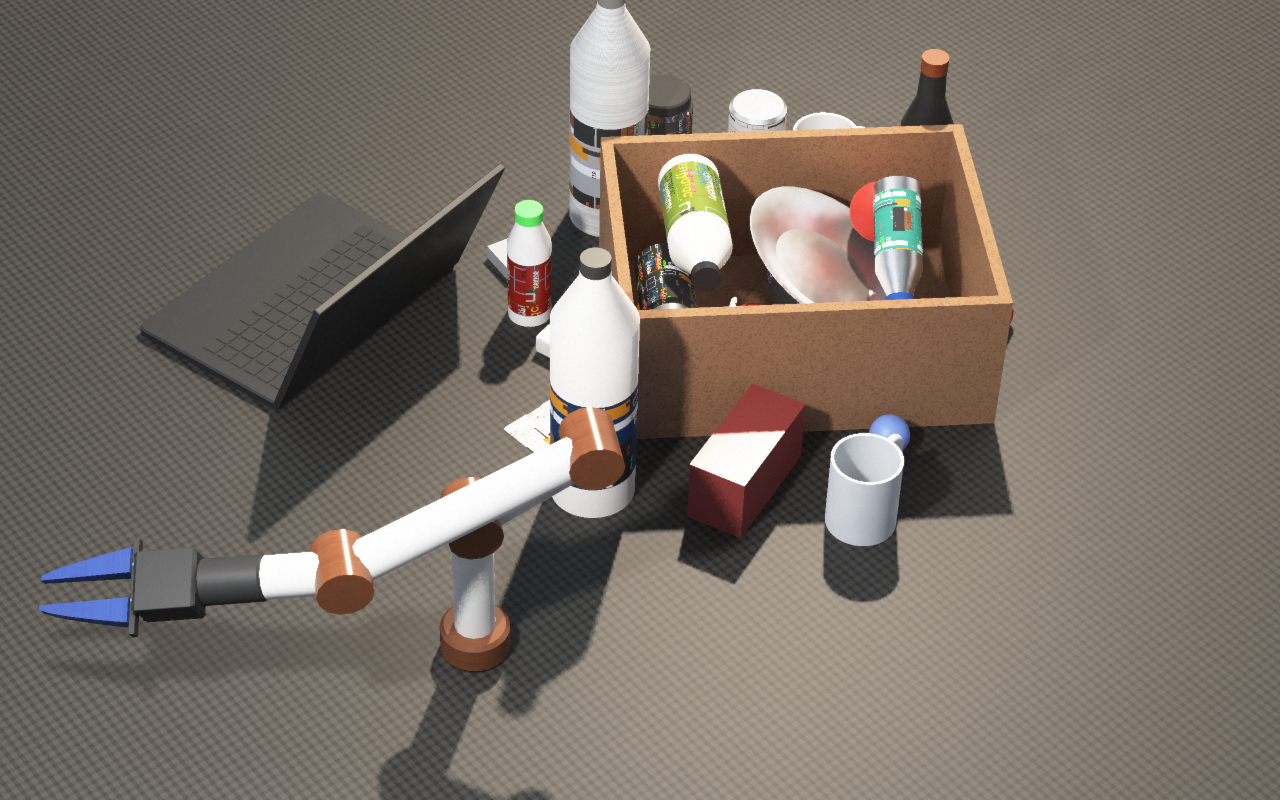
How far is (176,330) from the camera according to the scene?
114.70 inches

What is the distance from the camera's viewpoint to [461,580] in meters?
2.52

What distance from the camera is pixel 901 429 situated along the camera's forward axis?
278.8 centimetres

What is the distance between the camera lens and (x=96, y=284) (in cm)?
298.4

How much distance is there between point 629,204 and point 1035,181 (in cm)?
51.3

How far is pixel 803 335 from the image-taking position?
2.74m

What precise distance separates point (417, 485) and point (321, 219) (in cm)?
43.5

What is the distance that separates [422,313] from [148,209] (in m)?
0.37

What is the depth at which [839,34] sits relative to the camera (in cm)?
336.3

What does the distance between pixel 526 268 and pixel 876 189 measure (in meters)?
0.39

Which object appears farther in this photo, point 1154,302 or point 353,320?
point 1154,302

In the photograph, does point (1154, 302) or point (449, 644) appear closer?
point (449, 644)

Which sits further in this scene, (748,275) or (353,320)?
(748,275)

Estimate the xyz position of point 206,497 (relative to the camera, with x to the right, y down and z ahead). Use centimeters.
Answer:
(-44.5, 10.0, 274.6)

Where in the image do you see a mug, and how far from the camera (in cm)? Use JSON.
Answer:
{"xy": [864, 488], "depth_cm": 266.0}

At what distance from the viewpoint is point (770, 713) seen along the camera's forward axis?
2.55m

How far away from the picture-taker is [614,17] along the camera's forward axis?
2889mm

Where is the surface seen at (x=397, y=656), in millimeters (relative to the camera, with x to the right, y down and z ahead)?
(-235, 249, 2595)
